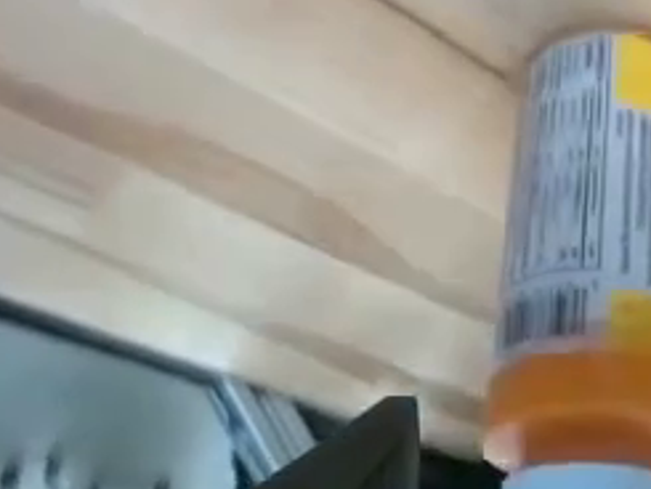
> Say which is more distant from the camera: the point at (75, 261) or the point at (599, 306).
point at (75, 261)
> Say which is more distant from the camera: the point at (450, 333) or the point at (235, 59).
point at (450, 333)
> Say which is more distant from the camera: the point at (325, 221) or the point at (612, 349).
point at (325, 221)
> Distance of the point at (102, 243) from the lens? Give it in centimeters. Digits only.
25.1
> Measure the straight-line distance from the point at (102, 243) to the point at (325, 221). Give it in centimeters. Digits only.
6.6
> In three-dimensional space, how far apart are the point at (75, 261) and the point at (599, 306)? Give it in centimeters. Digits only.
17.7
